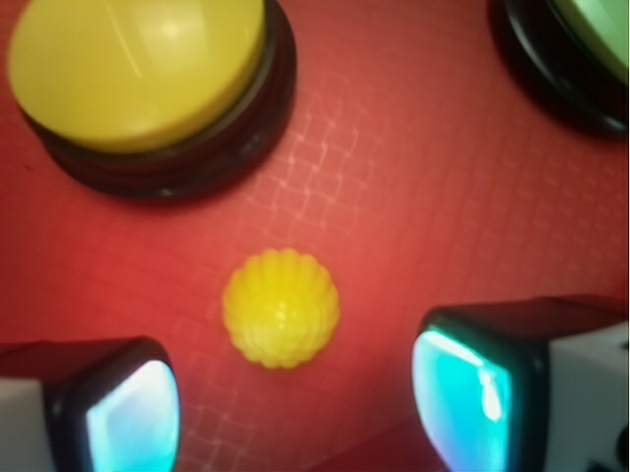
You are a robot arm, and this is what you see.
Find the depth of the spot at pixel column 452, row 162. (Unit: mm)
106mm

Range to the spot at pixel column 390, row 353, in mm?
98mm

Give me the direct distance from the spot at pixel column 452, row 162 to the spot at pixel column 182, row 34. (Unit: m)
0.088m

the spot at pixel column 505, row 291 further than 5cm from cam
yes

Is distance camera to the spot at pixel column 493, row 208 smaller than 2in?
no

